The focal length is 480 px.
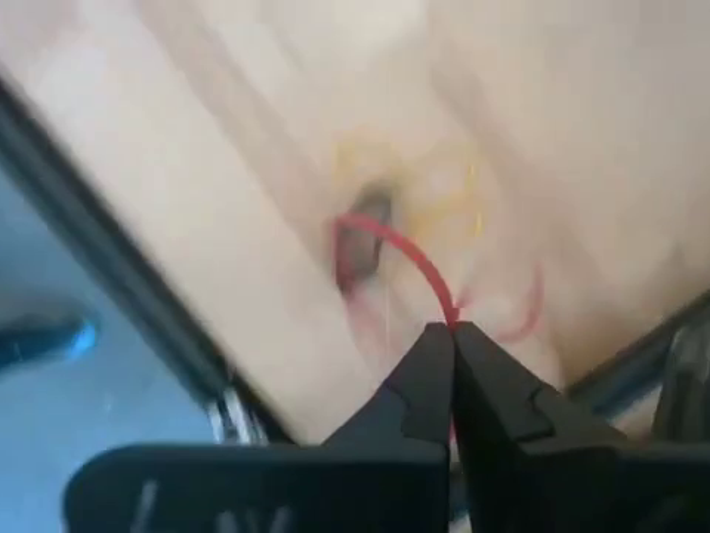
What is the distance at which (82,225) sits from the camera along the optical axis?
0.826 feet

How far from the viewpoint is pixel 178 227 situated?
10.00 inches

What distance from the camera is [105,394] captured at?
359mm

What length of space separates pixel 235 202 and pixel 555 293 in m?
0.176

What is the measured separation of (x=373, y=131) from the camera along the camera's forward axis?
0.799 ft

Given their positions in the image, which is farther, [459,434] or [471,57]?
[471,57]

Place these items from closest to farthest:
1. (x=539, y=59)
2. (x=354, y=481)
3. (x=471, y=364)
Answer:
(x=354, y=481) < (x=471, y=364) < (x=539, y=59)

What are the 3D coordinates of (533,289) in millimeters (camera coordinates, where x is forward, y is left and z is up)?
(254, -97, -12)

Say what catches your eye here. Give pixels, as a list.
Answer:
- red rubber band (435, 277)
- dark band (366, 252)

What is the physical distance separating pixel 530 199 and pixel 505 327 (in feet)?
0.232

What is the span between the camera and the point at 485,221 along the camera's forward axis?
0.249 m

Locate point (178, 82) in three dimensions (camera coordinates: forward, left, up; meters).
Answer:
(0.243, 0.085, 0.090)

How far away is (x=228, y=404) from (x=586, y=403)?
0.193m

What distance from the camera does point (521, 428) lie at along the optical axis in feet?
0.194

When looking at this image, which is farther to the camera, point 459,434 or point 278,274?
point 278,274

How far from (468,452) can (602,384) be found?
20.6 cm

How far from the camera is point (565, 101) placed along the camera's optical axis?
0.238 meters

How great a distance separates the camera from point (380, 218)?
0.250 metres
